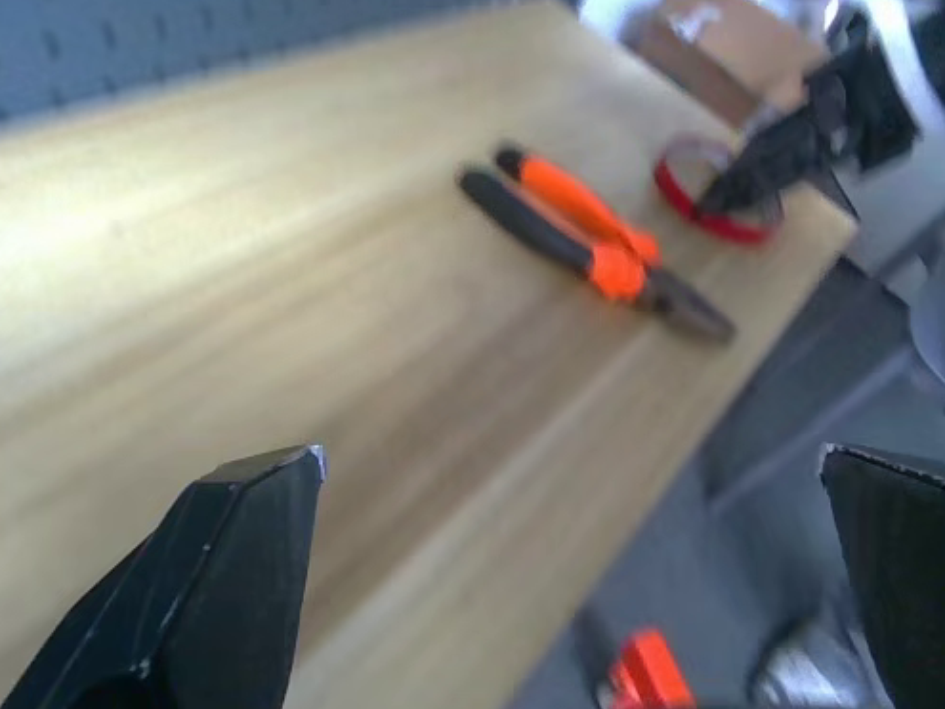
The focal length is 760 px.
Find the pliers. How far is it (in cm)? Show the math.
Pixel: (541, 203)
Edges: (502, 176), (727, 340)
Size in the image = √((727 − 502)² + (340 − 176)²) = 278 px
Real size ≈ 14.8 cm
Distance from the camera = focal length × real size ÷ size in the image = 760 × 14.8 ÷ 278 = 40.5 cm
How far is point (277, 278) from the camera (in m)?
0.302
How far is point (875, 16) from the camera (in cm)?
31.7
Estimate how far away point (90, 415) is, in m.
0.239
